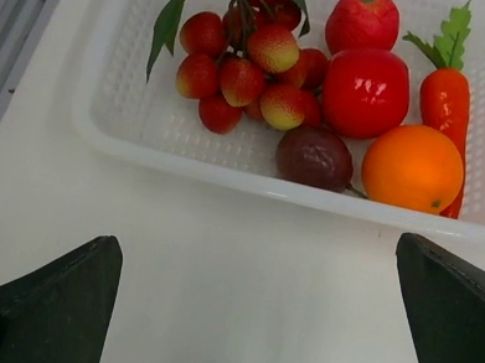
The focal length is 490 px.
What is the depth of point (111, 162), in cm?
42.6
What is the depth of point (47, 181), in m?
0.416
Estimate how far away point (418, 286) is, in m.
0.130
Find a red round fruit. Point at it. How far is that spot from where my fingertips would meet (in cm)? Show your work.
Where the fingertips would meet: at (257, 247), depth: about 14.9 cm
Red round fruit: at (202, 35), depth: about 38.9 cm
Forward = object depth - fingertip depth = 38.9 - 14.9 = 24.0 cm
Right of the fingertips: about -4.2 cm
Down from the fingertips: about -14.0 cm
Total distance = sqrt(forward^2 + right^2 + down^2) = sqrt(24.0^2 + (-4.2)^2 + (-14.0)^2) = 28.1 cm
